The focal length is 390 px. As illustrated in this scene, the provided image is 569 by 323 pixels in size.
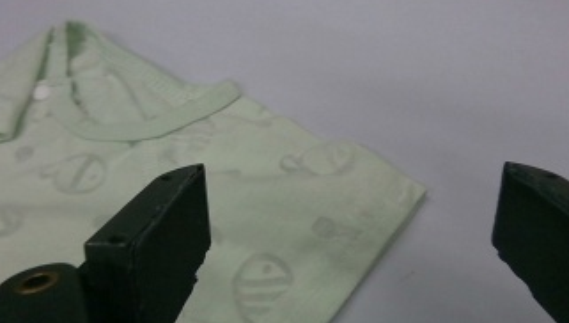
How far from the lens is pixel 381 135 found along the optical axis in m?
0.17

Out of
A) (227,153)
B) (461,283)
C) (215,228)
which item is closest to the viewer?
(461,283)

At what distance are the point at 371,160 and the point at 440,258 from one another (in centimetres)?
4.8

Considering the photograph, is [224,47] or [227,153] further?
[224,47]

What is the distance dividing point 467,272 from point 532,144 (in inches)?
2.64

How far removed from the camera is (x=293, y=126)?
0.589ft

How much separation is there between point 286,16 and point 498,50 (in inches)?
4.72

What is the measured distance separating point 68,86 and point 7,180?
0.06 m

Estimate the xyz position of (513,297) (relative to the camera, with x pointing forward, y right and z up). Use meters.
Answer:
(0.124, 0.077, -0.046)

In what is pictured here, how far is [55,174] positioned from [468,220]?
0.17 meters

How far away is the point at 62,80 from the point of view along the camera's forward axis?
21.3 cm

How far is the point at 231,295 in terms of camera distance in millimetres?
139

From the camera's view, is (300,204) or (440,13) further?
(440,13)

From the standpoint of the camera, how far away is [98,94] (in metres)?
0.21

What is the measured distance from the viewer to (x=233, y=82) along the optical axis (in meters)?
0.20

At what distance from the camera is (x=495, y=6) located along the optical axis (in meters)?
0.21

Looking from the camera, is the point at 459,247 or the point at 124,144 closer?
the point at 459,247

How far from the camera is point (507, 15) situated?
0.20 metres

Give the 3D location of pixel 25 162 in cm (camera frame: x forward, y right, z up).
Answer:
(18.0, -11.4, 0.0)

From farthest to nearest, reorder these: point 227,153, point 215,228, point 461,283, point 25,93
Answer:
point 25,93 > point 227,153 > point 215,228 > point 461,283

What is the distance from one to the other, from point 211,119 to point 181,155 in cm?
2.5

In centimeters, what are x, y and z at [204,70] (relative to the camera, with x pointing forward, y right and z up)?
(21.2, -4.2, 4.9)

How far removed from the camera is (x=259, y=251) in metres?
0.15
